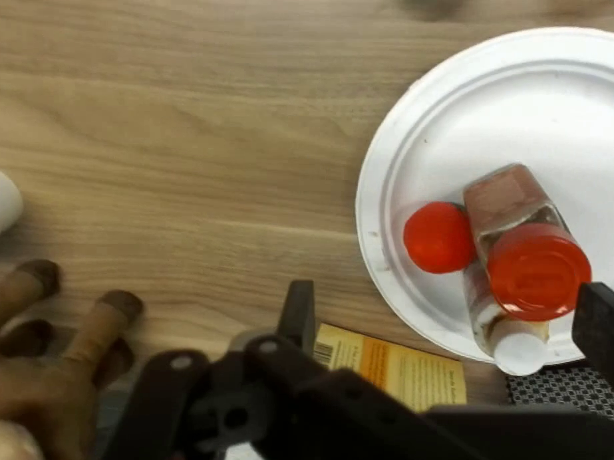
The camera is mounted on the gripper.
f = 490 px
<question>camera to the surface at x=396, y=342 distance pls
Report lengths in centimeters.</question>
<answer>36.5</answer>
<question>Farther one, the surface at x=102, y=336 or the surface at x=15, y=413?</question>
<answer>surface at x=102, y=336</answer>
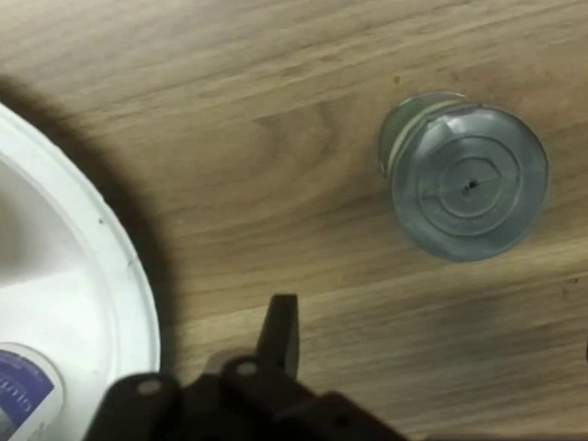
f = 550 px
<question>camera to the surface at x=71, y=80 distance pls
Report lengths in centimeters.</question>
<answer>21.8</answer>
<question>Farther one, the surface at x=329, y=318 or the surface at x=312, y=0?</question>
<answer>surface at x=329, y=318</answer>
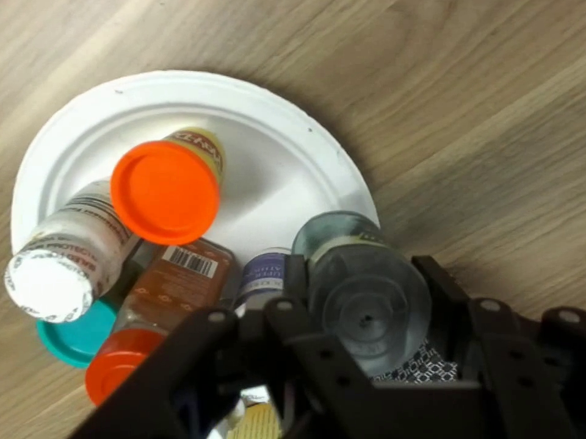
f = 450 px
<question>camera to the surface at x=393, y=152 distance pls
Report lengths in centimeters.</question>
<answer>25.1</answer>
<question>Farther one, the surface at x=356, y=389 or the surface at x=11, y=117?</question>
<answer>surface at x=11, y=117</answer>
